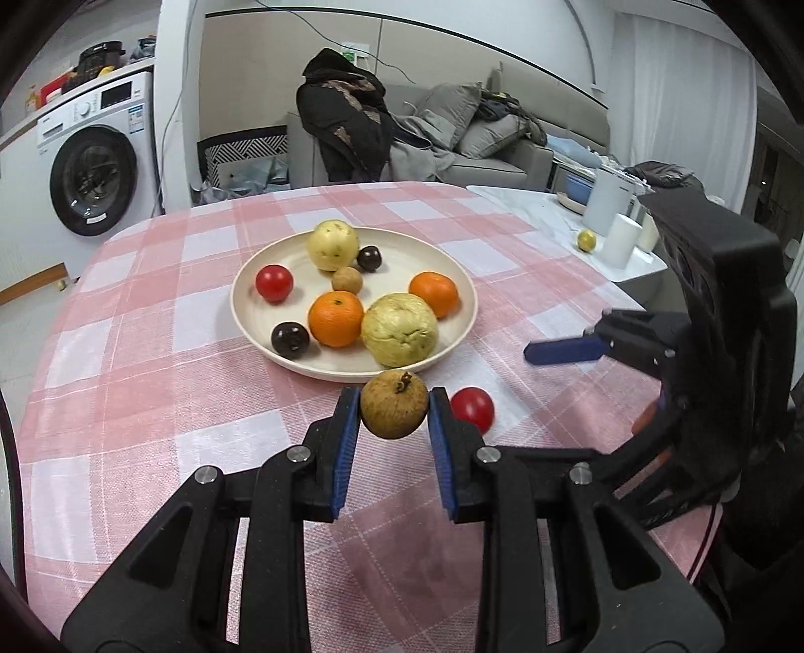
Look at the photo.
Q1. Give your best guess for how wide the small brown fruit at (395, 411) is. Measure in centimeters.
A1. It measures about 2.5 cm.

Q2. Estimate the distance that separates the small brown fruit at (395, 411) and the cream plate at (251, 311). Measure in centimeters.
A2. About 16.7 cm.

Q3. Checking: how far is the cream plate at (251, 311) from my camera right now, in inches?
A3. It's about 8.8 in away.

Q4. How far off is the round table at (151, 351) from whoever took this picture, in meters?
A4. Somewhere near 0.187 m.

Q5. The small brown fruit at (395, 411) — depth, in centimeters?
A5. Approximately 10.6 cm.

